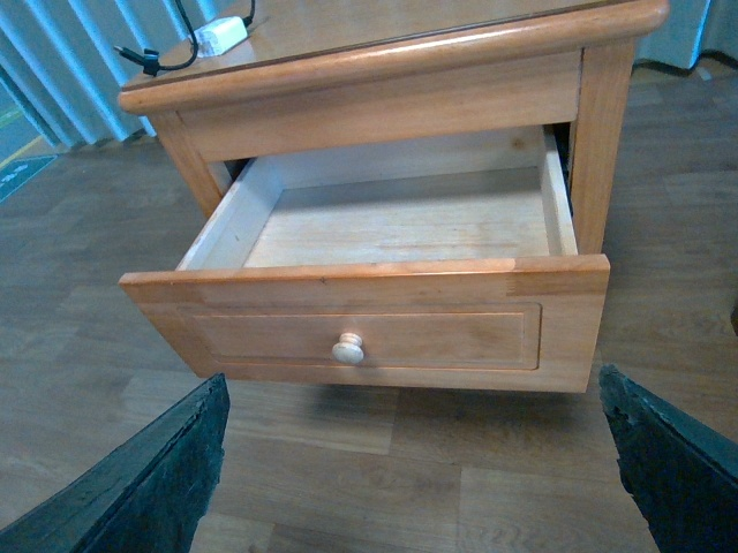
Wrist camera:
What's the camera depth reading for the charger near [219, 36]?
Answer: 18.6 in
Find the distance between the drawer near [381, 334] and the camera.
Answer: 14.1 in
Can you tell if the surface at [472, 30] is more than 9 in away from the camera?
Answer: yep
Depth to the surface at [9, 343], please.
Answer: 40.3 in
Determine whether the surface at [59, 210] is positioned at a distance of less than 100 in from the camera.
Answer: yep
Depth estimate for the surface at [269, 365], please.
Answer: 16.7 in
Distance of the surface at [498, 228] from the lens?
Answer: 18.8 in
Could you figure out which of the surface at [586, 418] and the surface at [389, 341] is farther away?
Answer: the surface at [586, 418]
